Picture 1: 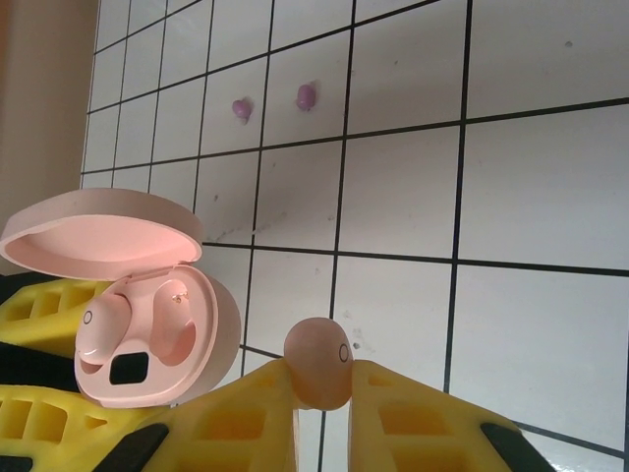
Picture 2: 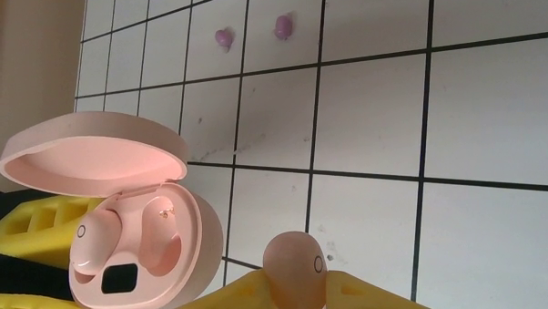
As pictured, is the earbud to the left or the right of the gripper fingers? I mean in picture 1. left
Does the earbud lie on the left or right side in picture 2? left
